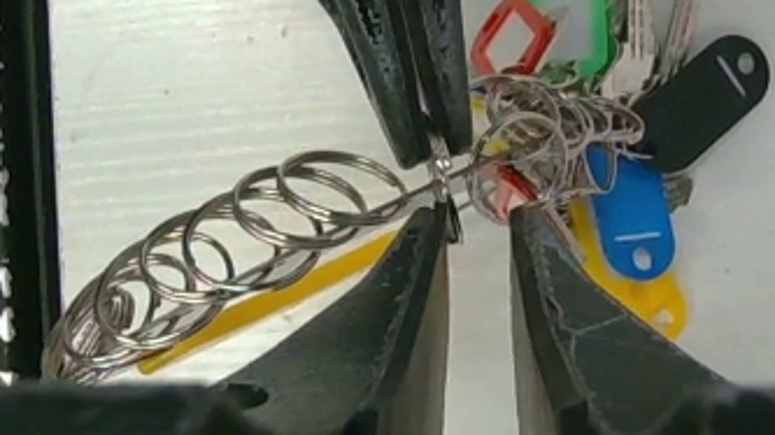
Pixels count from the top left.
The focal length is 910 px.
Sorting detections by x descending, would the black tag at x=720, y=84 come after or before an object sitting exactly at the image centre?
=> before
Compared with the spot now at the image centre, does the blue tag at x=638, y=240 slip out of the picture later or earlier when the camera turns left?
=> earlier
If a curtain were drawn across the photo starting from the left edge, would the black tag at x=720, y=84 be hidden before the centre is?
=> no
